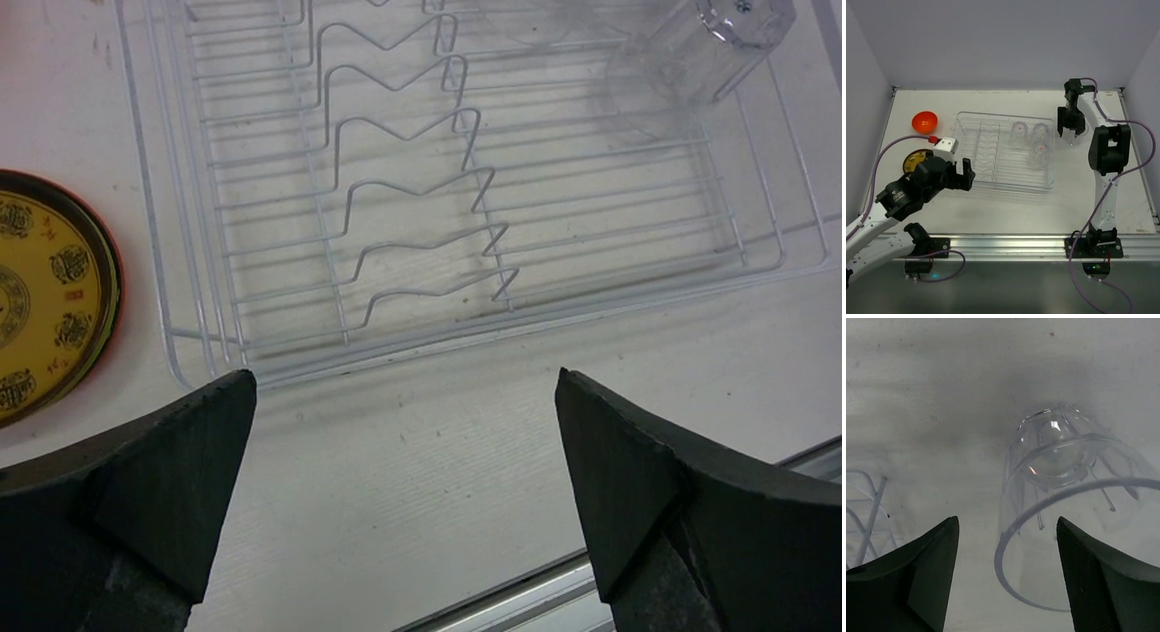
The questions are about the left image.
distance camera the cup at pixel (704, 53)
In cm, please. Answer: 31.0
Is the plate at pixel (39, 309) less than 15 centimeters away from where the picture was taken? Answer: No
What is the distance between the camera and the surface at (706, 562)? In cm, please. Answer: 7.5
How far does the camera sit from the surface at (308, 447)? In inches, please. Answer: 12.9
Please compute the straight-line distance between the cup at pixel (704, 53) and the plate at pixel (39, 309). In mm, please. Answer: 423
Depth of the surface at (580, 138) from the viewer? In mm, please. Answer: 394
